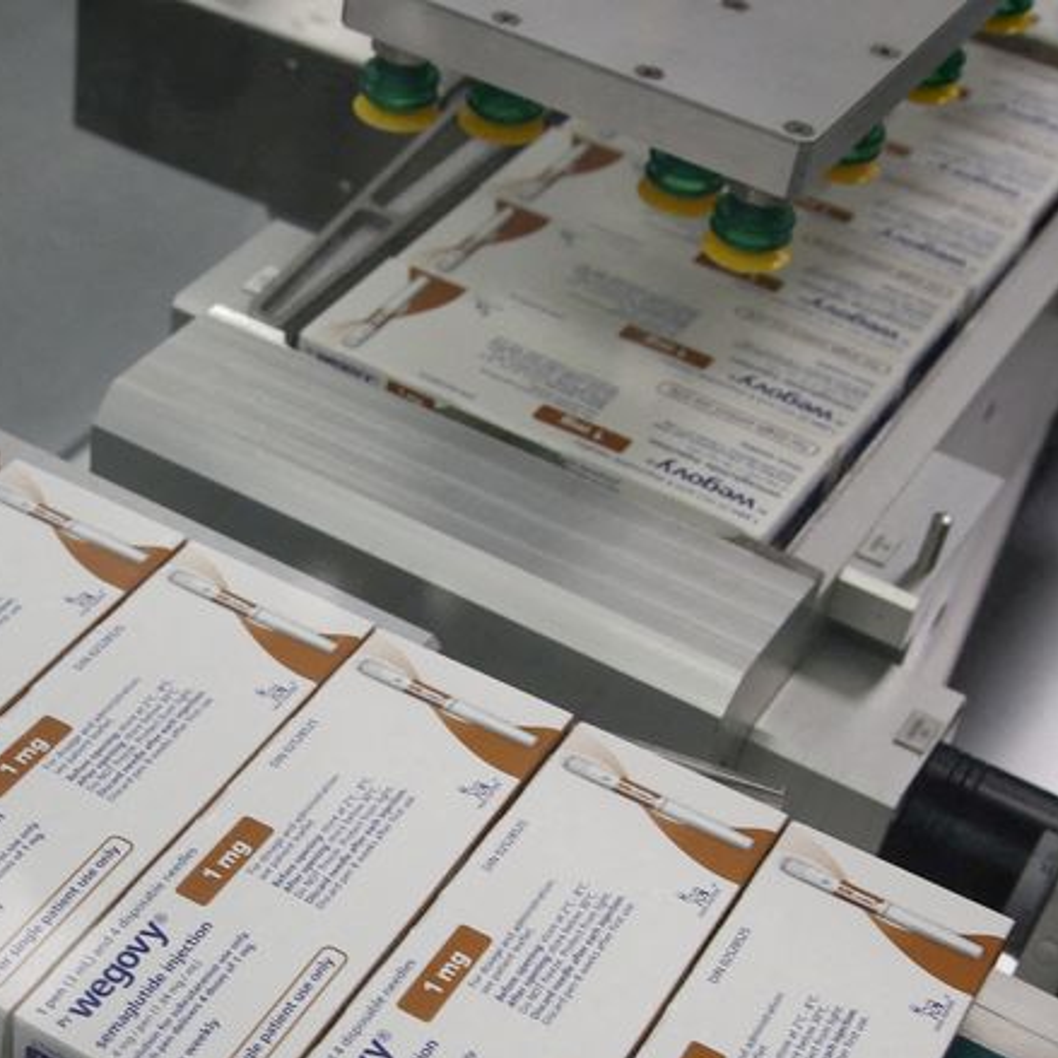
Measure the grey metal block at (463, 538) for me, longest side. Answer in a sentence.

Lengthwise, the grey metal block at (463, 538) comes in at around 226mm.

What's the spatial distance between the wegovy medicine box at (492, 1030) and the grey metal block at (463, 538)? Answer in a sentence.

In the real scene, the wegovy medicine box at (492, 1030) and the grey metal block at (463, 538) are separated by 221mm, point to point.

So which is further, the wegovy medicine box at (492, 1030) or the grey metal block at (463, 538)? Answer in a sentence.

Depth comparison of the wegovy medicine box at (492, 1030) and the grey metal block at (463, 538): the farther is the grey metal block.

